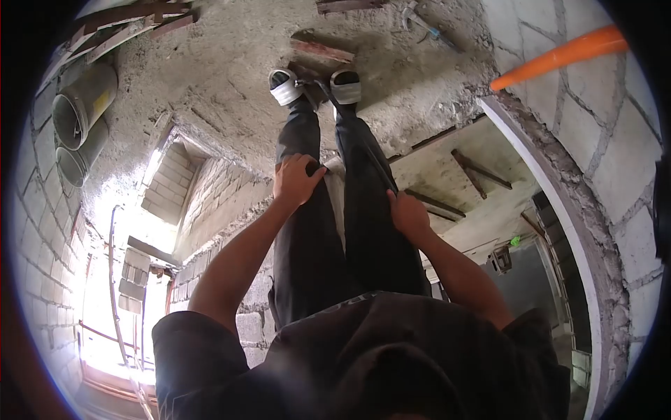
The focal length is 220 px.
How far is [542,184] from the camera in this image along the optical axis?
21.89 inches

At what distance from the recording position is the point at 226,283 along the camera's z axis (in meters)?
0.28

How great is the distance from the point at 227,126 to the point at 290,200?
27.65 inches

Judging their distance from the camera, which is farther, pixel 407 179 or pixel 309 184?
pixel 407 179

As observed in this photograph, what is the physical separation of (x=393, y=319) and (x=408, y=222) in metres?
0.33

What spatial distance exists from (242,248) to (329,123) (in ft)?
2.52

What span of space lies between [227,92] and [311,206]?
676mm

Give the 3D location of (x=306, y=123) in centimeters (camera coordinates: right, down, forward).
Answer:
(-12.0, -29.3, 67.3)

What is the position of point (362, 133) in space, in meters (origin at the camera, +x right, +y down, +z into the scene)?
(0.062, -0.240, 0.633)

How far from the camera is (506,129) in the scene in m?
0.69

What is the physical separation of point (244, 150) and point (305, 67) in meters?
0.51

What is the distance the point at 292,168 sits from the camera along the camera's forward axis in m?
0.45

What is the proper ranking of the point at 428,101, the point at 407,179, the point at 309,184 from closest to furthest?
the point at 309,184
the point at 428,101
the point at 407,179

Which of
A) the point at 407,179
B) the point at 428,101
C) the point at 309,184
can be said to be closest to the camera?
the point at 309,184

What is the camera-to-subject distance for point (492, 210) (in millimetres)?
1896

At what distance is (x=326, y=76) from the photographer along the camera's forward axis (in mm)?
720

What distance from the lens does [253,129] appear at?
2.901 ft

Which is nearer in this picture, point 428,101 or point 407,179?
point 428,101

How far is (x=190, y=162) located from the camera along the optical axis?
3.61 metres

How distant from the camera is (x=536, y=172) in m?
0.57

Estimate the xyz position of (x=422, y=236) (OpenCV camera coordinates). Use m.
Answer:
(0.173, 0.055, 0.437)

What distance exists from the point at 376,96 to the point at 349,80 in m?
0.18
